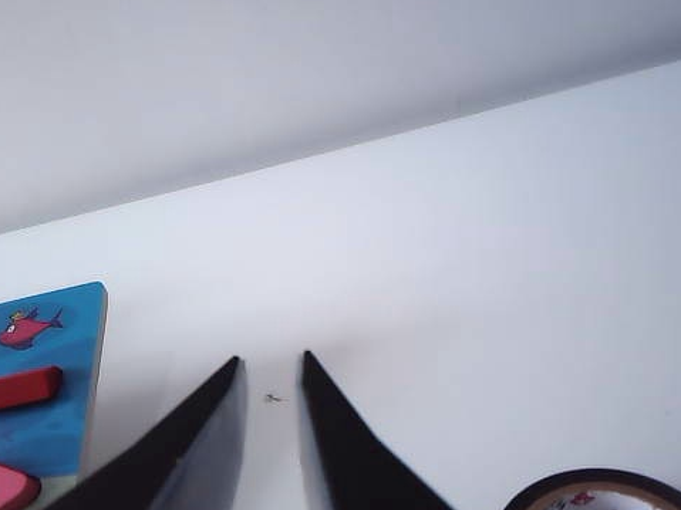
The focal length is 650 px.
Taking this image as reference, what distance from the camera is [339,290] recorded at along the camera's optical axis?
13.98 inches

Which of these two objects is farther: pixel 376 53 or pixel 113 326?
pixel 376 53

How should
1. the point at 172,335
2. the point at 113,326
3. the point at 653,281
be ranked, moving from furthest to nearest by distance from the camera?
the point at 113,326 → the point at 172,335 → the point at 653,281

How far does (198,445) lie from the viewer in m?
0.10

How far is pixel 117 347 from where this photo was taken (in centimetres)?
36.6

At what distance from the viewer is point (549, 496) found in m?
0.20

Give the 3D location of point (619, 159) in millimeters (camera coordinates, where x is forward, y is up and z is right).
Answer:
(393, 56, 164)

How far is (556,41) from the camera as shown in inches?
20.71

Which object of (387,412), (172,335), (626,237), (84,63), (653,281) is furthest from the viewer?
(84,63)

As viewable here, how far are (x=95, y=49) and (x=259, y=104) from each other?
13.5 cm

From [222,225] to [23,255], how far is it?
186mm

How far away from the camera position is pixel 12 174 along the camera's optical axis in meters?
0.56

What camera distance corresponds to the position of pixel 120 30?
0.50 metres

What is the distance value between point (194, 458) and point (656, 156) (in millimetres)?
361

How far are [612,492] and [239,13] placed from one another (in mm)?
430

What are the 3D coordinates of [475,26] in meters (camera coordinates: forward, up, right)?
(0.515, 0.179, 0.105)

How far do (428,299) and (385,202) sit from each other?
116mm

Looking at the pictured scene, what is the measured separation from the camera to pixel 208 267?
42.0 centimetres

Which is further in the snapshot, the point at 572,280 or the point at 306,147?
the point at 306,147

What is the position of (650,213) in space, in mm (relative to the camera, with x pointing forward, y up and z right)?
(338, 21, 157)

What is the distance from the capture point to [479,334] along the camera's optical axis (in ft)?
0.97

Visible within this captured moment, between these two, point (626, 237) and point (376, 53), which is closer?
point (626, 237)

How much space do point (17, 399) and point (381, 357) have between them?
15.4 cm
